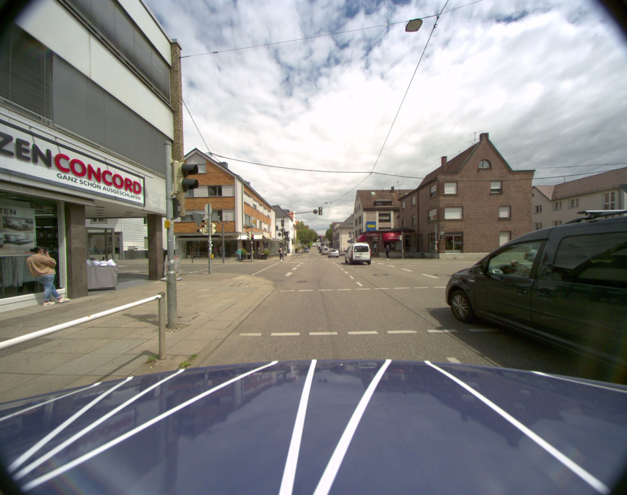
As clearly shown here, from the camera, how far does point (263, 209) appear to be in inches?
1466

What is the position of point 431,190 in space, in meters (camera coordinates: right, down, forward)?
(14.74, -7.45, 27.68)

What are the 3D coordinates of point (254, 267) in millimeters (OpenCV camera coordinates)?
(-4876, 1422, 17775)

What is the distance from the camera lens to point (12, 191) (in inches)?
191

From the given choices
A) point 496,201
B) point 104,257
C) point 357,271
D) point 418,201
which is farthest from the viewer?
point 418,201

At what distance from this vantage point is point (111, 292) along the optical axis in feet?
25.3

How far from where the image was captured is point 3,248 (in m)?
5.05

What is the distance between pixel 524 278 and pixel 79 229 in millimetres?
10308

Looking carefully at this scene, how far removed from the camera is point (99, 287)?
718cm

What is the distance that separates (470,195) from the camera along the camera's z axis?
25471mm

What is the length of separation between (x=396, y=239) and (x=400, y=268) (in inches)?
650

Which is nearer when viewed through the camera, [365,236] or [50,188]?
[50,188]

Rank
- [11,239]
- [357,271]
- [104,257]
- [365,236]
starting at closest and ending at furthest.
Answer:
[11,239]
[104,257]
[357,271]
[365,236]

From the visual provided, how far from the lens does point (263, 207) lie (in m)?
37.2

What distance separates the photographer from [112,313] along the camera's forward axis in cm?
556

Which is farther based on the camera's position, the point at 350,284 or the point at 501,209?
the point at 501,209

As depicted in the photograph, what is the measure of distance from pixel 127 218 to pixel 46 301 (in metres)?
5.34

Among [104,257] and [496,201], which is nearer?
[104,257]

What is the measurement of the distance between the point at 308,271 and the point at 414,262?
13.0 meters

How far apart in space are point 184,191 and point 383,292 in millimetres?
6830

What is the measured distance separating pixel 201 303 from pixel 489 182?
103ft

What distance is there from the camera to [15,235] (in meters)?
5.28

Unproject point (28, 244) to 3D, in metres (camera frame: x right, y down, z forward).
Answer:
(-7.13, -0.14, 5.48)
